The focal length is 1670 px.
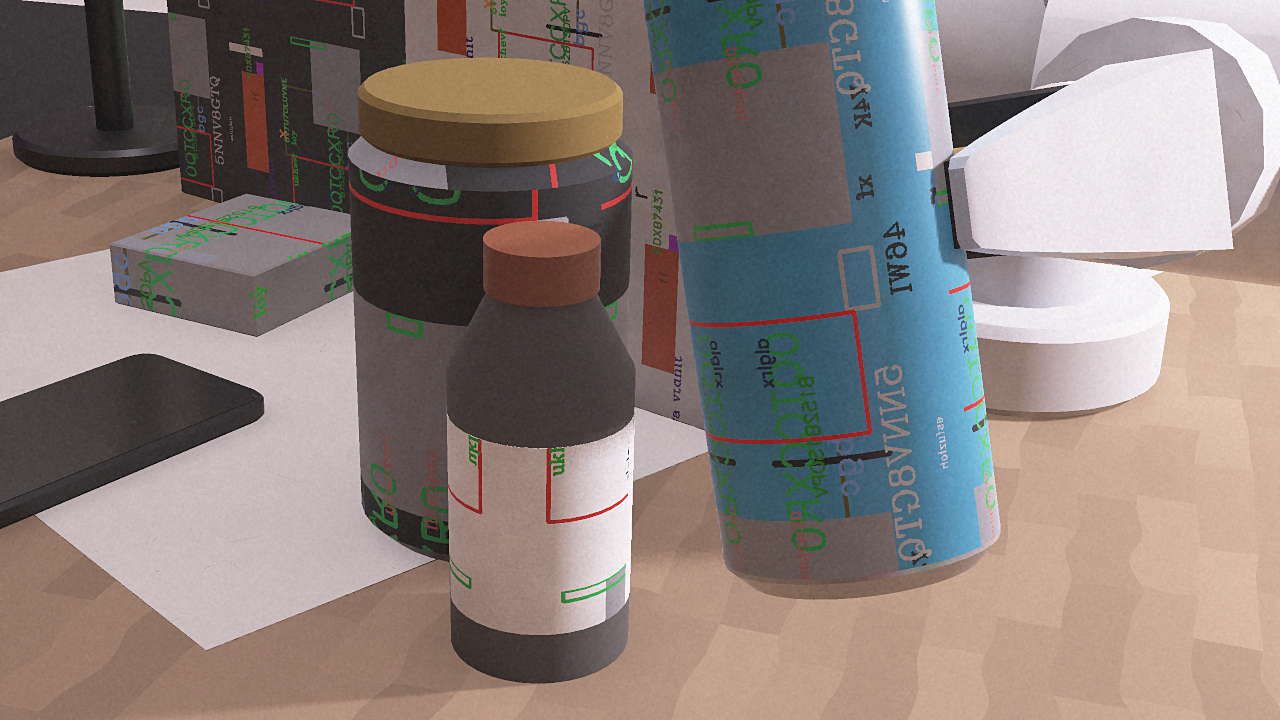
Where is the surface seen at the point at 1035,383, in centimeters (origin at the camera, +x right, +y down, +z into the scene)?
(14.4, 0.9, 60.6)

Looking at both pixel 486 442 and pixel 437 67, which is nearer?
pixel 486 442

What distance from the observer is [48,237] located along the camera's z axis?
2.555 ft

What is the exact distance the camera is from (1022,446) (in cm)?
59.2

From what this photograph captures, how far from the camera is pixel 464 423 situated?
425 millimetres

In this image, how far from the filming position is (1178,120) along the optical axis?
35.1 centimetres

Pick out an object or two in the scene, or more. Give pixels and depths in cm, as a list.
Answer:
- box [237,264]: 66.8 cm

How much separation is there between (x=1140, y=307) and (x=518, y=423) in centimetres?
30.6

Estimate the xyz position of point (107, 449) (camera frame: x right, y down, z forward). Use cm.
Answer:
(-17.6, 3.0, 55.0)

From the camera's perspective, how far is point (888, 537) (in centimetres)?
29.4

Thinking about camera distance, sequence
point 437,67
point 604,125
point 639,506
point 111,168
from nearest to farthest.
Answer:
point 604,125
point 437,67
point 639,506
point 111,168

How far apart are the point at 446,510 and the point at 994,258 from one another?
0.796 ft

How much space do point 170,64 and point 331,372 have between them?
464.9 cm

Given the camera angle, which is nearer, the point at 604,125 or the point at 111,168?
the point at 604,125

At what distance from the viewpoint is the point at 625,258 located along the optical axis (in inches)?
19.34

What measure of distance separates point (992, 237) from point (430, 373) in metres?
0.214

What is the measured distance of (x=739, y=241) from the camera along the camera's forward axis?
0.293m

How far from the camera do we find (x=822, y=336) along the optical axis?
11.42 inches
